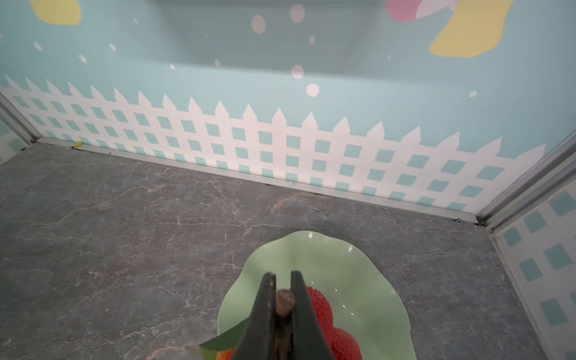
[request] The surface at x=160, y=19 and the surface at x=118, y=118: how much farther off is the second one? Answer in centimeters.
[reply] 17.0
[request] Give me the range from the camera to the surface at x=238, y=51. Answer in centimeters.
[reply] 32.5
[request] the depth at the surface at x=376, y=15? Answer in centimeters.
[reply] 25.6
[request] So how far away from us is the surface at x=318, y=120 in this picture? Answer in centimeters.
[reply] 37.2
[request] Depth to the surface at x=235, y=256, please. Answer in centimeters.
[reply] 35.1
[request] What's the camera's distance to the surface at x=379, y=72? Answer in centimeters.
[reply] 29.8
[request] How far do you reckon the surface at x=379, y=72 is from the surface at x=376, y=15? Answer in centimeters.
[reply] 6.9
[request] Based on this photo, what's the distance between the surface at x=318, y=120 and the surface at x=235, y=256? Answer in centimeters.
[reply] 27.2
